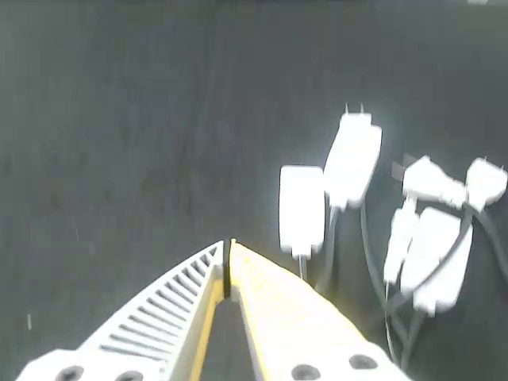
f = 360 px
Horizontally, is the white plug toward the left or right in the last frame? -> Right.
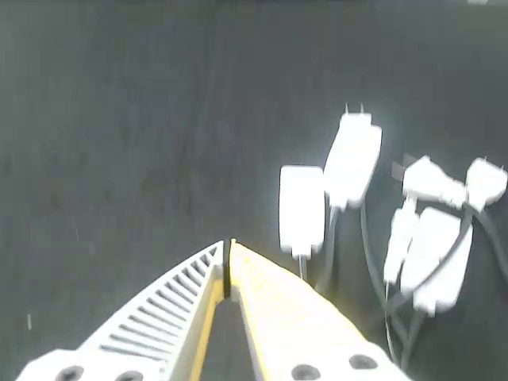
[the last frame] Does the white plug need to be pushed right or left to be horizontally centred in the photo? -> Left.
